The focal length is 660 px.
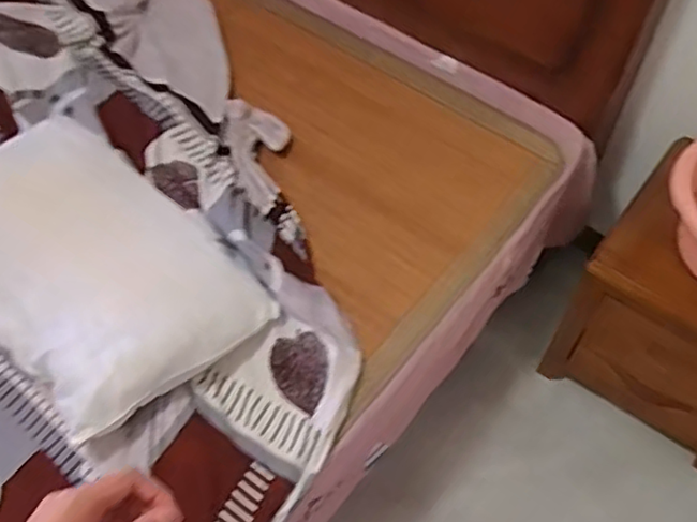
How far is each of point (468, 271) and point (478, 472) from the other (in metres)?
0.570

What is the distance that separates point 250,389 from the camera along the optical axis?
3.612 feet

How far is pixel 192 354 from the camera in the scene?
41.50 inches

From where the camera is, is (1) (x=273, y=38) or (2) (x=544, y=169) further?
(1) (x=273, y=38)

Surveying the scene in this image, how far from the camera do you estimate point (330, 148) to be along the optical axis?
146.2 cm

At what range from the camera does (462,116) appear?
5.012ft

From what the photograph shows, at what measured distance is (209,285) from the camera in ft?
3.862

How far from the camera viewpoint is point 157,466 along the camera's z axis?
1002 mm

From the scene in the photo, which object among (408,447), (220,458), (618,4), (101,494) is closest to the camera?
(101,494)

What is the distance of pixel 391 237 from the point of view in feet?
4.319

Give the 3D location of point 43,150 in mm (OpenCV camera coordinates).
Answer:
(-577, -198, 1317)

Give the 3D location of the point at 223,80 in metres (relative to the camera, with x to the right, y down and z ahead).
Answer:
(-0.268, -0.374, 1.516)

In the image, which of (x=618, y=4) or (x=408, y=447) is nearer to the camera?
(x=618, y=4)

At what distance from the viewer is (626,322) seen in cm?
139.4

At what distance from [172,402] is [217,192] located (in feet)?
1.397

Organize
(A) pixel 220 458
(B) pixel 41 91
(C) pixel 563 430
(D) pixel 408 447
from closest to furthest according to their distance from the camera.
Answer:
(A) pixel 220 458, (B) pixel 41 91, (C) pixel 563 430, (D) pixel 408 447

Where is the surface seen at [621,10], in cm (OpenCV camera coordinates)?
(49.6, -44.2, 128.3)

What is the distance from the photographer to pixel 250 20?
1.653 metres

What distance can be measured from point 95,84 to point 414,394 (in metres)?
0.911

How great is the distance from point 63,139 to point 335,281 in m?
0.594

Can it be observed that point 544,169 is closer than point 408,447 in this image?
Yes

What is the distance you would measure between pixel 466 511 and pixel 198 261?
2.819ft

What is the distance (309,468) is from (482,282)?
48.0 cm
